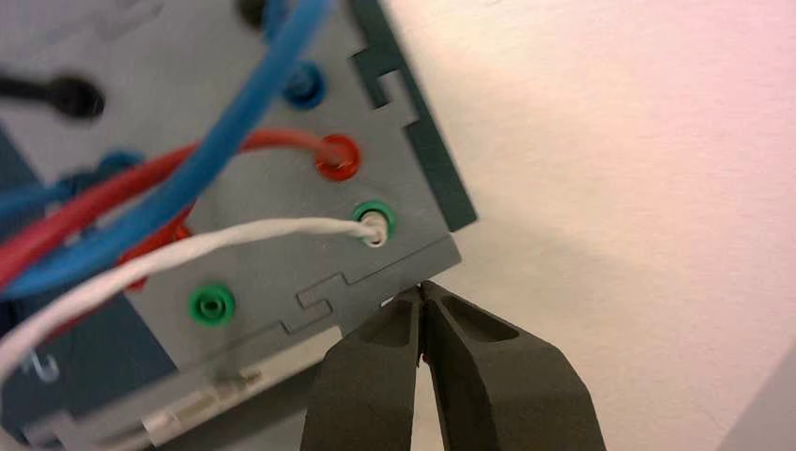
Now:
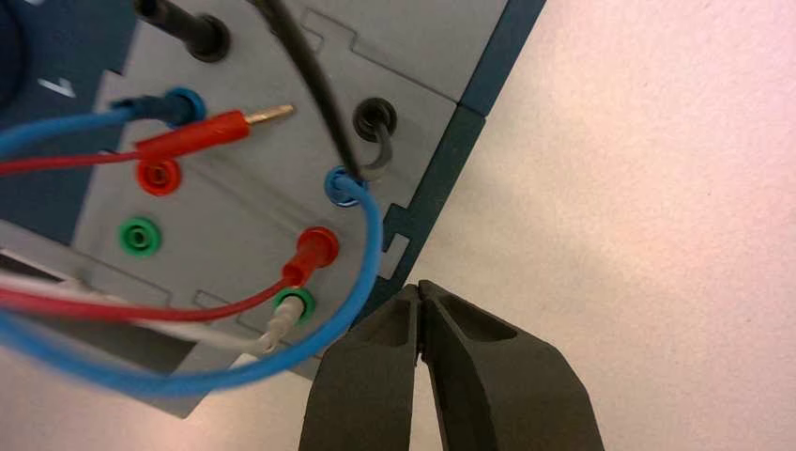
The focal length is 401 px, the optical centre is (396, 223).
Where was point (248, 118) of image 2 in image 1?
moved
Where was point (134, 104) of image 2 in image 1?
moved
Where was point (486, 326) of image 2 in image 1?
on the gripper
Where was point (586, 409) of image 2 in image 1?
on the gripper
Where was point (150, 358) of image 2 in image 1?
out of view
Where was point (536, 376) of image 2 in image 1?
on the gripper
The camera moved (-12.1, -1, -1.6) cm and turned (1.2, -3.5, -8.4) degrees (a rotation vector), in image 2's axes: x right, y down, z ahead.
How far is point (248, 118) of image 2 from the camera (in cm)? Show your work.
Same point in image 1: it moved, so can't triangulate
Estimated depth ≈ 12.0 cm
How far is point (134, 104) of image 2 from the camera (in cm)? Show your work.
Same point in image 1: it moved, so can't triangulate
Estimated depth ≈ 11.5 cm
